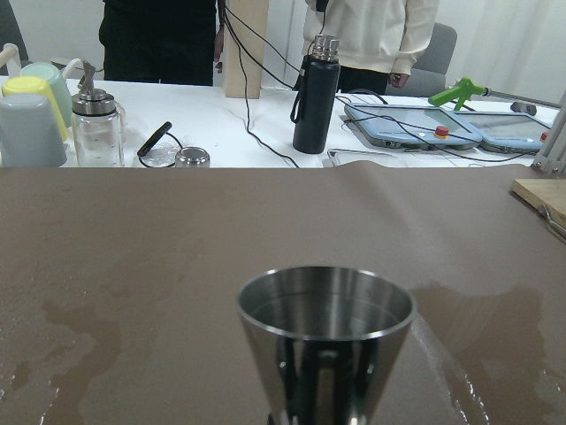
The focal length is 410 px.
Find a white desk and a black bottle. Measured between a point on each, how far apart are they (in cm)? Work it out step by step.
White desk: pixel (257, 146), depth ≈ 86.2 cm
Black bottle: pixel (316, 98), depth ≈ 80.4 cm
Difference across the image ≈ 14.4 cm
Depth difference = 86.2 - 80.4 = 5.8 cm
Straight-line distance = √(difference across the image² + depth difference²) = √(14.4² + 5.8²) = 15.5 cm
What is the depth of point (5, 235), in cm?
37.9
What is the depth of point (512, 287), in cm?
41.6
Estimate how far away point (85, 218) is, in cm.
41.6
